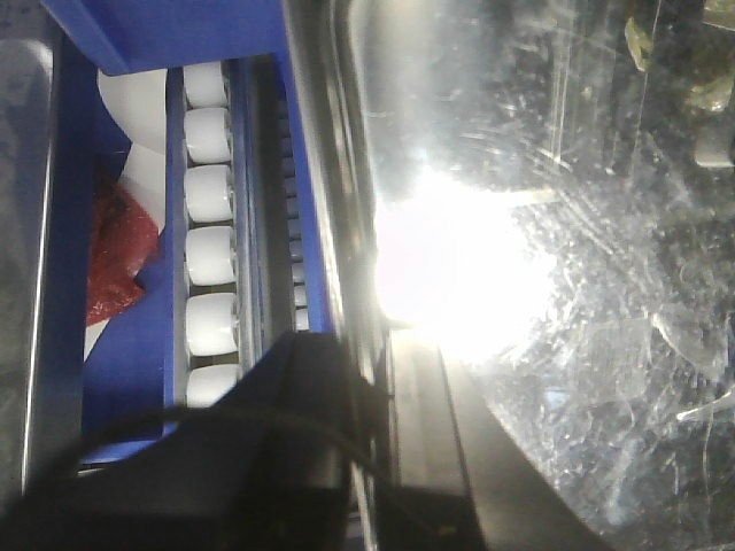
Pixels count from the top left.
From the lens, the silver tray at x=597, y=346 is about 16.0 centimetres away.
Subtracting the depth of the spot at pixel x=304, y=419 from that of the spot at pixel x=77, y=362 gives 19.3 centimetres.
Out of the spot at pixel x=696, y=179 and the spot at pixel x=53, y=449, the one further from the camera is the spot at pixel x=53, y=449.
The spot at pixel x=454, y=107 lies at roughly 15.2 centimetres from the camera.
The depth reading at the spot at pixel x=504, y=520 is 6.3 centimetres.
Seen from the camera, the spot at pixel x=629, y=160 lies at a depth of 16.1 centimetres.
